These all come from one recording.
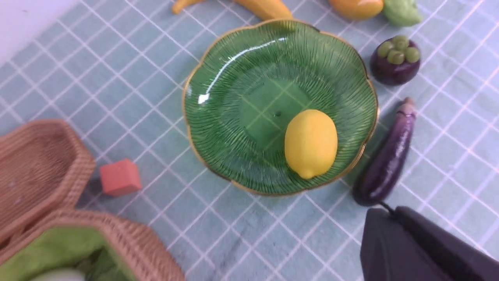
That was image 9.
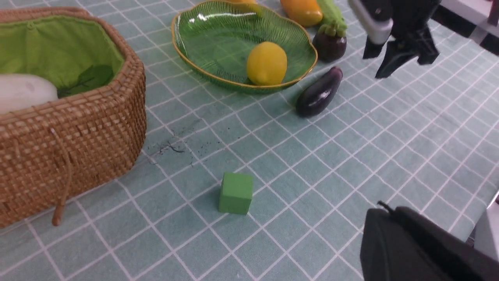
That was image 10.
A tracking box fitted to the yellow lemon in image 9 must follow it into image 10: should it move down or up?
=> Up
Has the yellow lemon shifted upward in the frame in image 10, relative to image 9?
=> Yes
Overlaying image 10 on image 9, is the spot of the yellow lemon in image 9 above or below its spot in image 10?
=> Below
